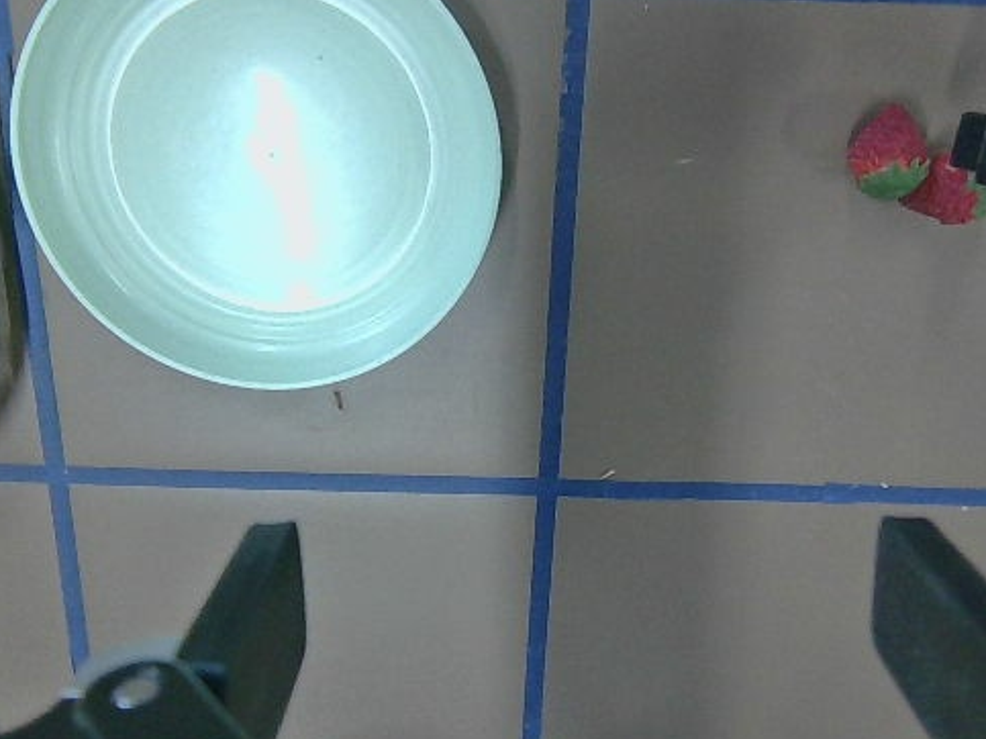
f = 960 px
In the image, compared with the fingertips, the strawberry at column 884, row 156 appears higher.
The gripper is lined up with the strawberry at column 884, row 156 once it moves 5.2 inches to the right and 2.0 inches up.
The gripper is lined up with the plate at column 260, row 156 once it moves 5.0 inches to the left and 2.0 inches up.
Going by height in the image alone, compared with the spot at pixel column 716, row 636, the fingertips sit higher.
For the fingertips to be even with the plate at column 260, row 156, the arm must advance 10.1 inches.
